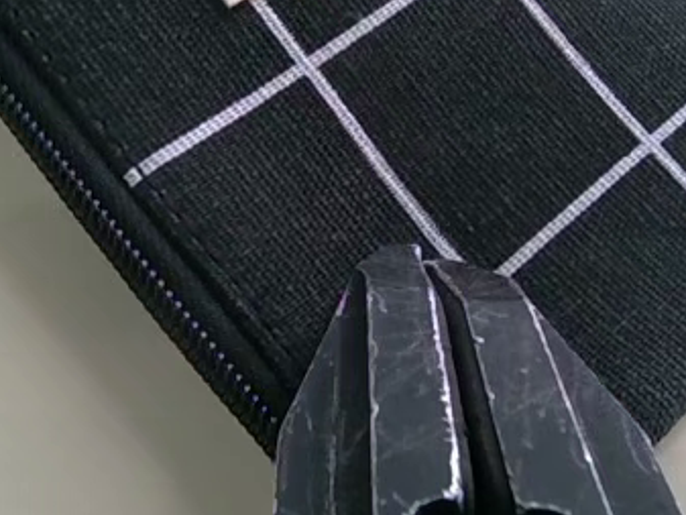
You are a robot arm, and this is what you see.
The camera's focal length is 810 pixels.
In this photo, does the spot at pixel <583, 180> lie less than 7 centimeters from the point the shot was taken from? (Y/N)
N.
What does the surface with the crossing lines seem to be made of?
Woven fabric
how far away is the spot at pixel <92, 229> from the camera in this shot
9.7 centimeters.
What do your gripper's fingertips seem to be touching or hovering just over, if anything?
A black item with white grid lines
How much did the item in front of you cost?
I can't tell its price from the photo.
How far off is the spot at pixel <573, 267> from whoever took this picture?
10.9 centimeters.
